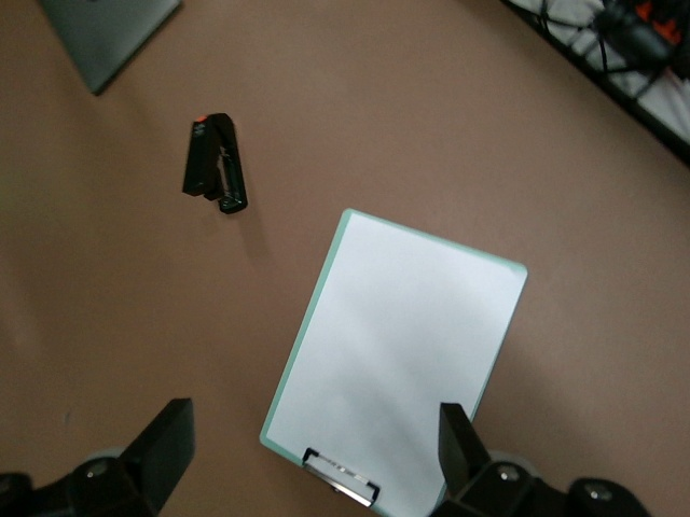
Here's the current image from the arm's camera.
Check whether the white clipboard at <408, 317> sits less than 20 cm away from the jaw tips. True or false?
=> false
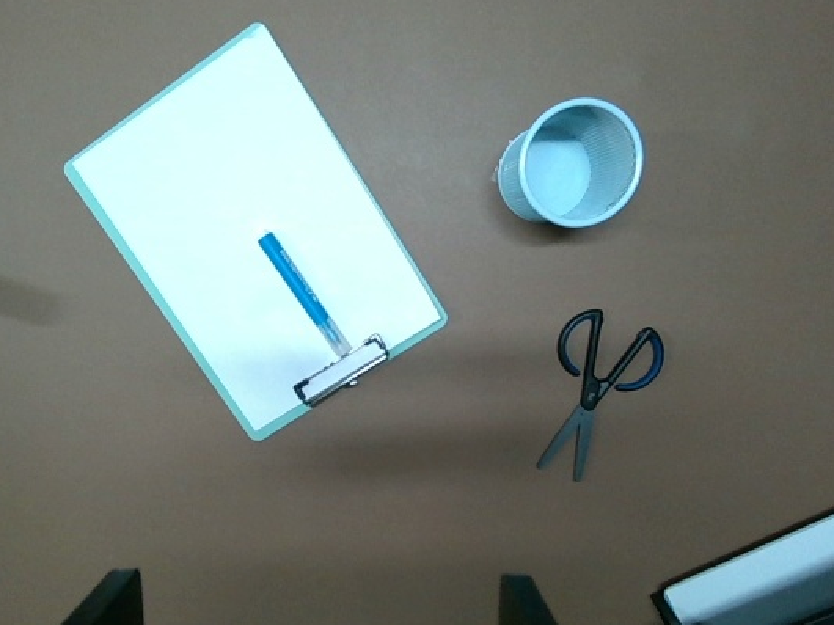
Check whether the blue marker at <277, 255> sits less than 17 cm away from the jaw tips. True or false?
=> false
